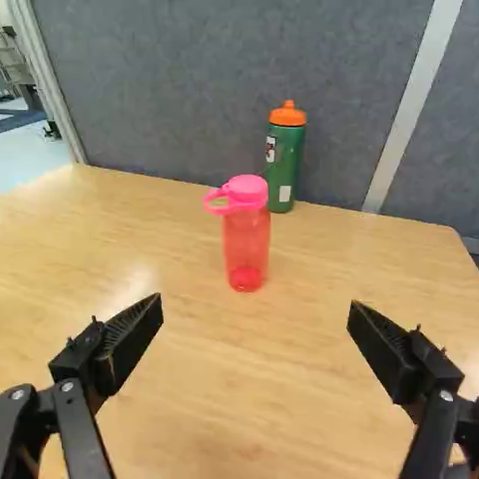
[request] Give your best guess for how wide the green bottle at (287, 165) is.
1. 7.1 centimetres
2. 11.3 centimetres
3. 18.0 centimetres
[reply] 1. 7.1 centimetres
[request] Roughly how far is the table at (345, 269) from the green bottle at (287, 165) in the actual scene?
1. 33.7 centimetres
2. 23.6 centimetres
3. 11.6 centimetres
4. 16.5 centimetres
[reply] 2. 23.6 centimetres
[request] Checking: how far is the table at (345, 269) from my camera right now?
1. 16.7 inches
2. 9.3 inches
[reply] 1. 16.7 inches
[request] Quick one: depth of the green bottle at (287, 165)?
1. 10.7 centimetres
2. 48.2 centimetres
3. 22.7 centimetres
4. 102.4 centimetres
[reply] 2. 48.2 centimetres
